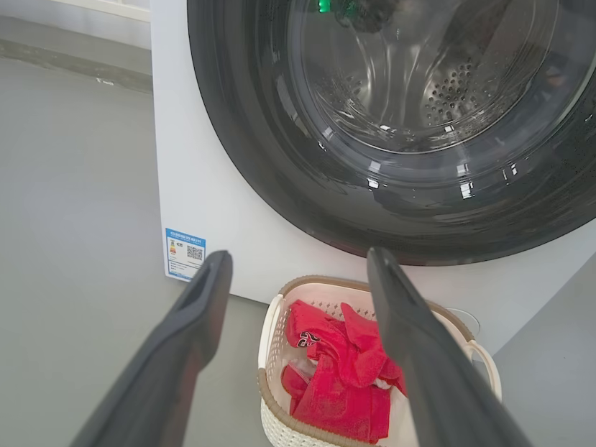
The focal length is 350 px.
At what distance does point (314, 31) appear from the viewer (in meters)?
0.369

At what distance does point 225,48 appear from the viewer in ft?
1.115

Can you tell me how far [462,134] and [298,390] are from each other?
38.7 centimetres

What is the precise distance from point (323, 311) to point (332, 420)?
0.158m

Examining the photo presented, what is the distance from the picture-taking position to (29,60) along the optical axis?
1.243 m

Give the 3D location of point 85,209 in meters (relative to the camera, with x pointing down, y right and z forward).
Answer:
(-0.031, -0.463, 0.759)

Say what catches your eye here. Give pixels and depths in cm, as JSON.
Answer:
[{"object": "red clothes", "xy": [334, 376], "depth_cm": 46.0}, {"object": "cream basket", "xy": [269, 397], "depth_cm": 38.9}, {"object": "white washing machine", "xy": [213, 190], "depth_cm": 49.3}]

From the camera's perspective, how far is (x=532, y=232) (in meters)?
0.389

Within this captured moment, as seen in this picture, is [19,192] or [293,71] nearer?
[293,71]

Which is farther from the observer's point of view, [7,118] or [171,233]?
[7,118]

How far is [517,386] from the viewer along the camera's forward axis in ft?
2.017

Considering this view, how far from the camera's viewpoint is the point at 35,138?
0.927 metres

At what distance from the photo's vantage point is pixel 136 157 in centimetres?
94.1

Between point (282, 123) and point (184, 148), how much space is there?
149 millimetres

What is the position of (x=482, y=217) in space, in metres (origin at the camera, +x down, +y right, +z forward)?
(-0.007, 0.212, 0.399)

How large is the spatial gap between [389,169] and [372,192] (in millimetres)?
41

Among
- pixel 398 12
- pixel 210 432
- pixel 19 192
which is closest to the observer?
pixel 398 12

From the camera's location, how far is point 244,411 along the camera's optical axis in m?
0.506
